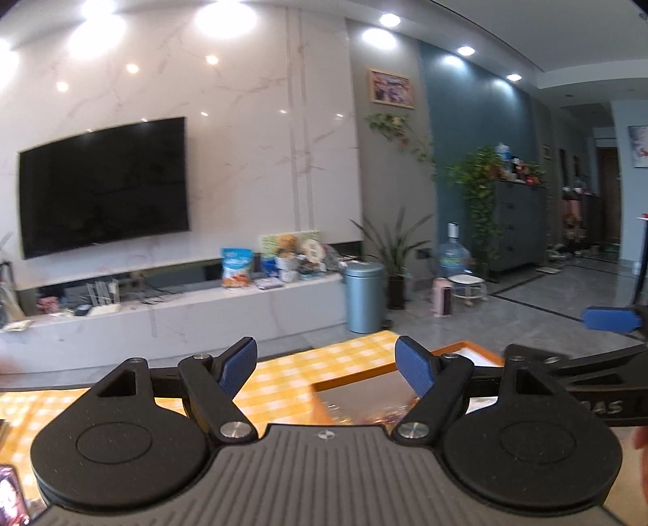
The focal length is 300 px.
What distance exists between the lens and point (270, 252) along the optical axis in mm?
1863

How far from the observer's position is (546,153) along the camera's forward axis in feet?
9.97

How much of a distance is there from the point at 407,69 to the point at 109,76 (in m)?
2.27

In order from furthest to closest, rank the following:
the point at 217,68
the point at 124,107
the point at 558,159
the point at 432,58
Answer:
the point at 558,159
the point at 432,58
the point at 217,68
the point at 124,107

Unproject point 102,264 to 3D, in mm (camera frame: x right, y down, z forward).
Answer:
(-1365, -41, 1486)

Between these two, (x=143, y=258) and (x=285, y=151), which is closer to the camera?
(x=143, y=258)

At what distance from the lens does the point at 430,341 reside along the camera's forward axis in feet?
5.06

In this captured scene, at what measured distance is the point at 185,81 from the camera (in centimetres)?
146.0

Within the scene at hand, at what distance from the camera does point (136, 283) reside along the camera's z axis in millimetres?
1593

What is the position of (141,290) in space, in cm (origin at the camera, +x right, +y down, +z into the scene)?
(-112.9, 12.1, 161.4)

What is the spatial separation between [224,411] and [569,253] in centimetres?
445.4

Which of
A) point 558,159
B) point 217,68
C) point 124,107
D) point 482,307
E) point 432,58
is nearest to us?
point 124,107

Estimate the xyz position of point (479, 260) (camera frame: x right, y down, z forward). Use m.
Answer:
(1.278, -0.086, 2.257)

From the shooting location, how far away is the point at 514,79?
8.355 ft

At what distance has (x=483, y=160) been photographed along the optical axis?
2.28 m

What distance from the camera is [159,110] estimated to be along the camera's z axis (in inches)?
56.81

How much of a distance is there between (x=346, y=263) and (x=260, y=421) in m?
1.52

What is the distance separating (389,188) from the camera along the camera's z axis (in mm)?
2163

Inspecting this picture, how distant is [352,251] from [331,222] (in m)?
0.26

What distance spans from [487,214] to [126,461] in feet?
9.09

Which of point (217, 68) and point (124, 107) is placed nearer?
point (124, 107)

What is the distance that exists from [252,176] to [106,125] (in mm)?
1040

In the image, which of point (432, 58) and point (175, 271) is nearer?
point (175, 271)
